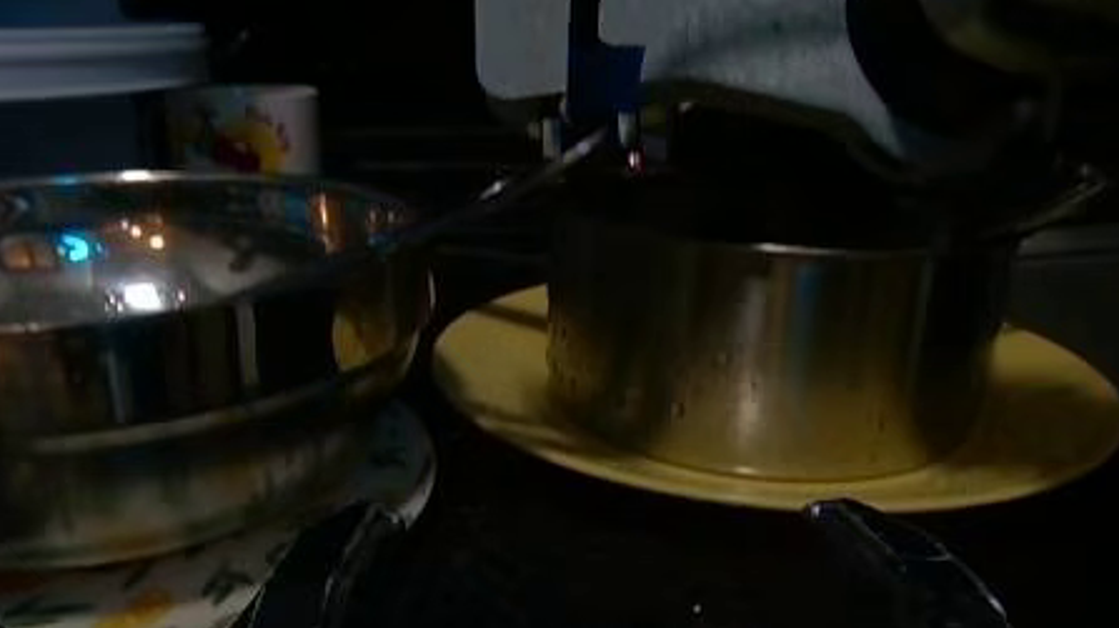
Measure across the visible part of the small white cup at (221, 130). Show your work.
True span: about 7.5 cm
Edges: (168, 130), (316, 130)
Span in the image = 316 - 168 = 148 px
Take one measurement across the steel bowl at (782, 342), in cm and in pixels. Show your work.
True span: about 12.7 cm
Edges: (552, 304), (984, 376)
Span in the image = sqrt((984 - 552)^2 + (376 - 304)^2) = 438 px
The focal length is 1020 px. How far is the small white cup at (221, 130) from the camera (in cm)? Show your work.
Distance from the camera = focal length * true span / span in the image = 1020 * 7.5 / 148 = 51.7 cm
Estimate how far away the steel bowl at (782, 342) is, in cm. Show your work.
Distance from the camera = focal length * true span / span in the image = 1020 * 12.7 / 438 = 29.6 cm
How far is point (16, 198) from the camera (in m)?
0.307
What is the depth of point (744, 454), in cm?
28.3
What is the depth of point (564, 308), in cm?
31.2
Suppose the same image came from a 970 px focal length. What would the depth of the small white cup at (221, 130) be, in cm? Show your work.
Distance from the camera = focal length * true span / span in the image = 970 * 7.5 / 148 = 49.2 cm
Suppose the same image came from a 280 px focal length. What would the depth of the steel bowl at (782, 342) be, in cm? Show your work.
Distance from the camera = focal length * true span / span in the image = 280 * 12.7 / 438 = 8.1 cm
